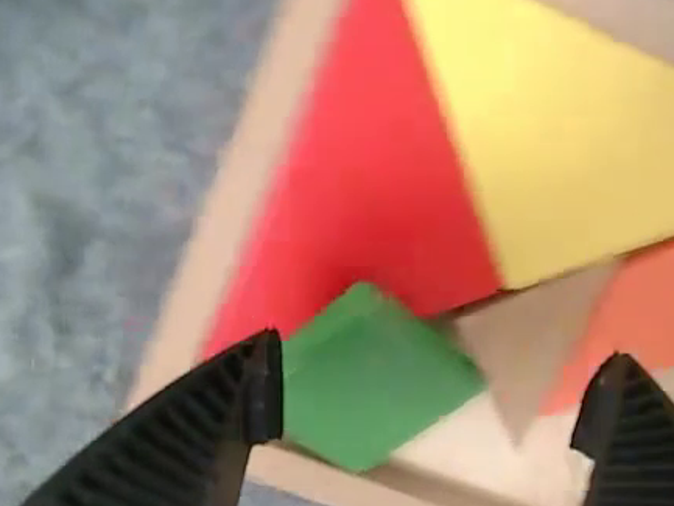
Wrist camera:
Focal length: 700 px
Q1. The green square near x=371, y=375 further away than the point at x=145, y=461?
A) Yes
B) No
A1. A

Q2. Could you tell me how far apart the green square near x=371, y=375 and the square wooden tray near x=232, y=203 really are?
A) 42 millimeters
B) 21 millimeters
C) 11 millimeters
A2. A

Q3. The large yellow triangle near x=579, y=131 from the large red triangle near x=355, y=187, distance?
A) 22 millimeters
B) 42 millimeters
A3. B

